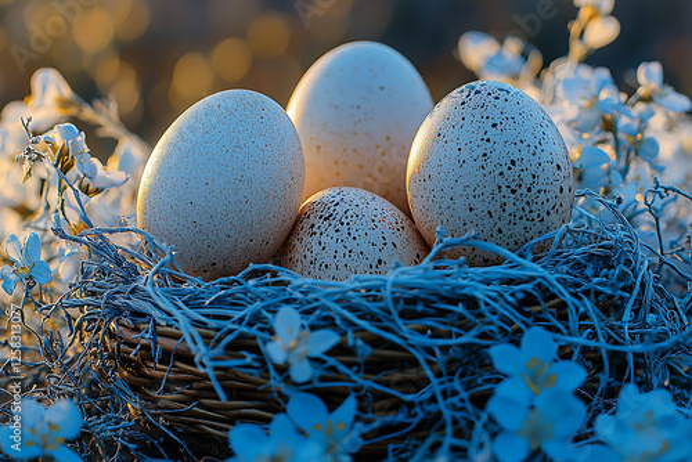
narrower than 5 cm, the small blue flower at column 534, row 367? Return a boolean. true
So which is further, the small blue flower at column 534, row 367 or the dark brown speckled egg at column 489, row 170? dark brown speckled egg
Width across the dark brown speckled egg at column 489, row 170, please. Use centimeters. 4.7
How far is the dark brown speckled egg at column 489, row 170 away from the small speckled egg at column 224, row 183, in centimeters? 7.7
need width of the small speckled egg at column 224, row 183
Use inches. 1.8
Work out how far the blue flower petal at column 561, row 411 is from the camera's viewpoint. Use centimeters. 19.8
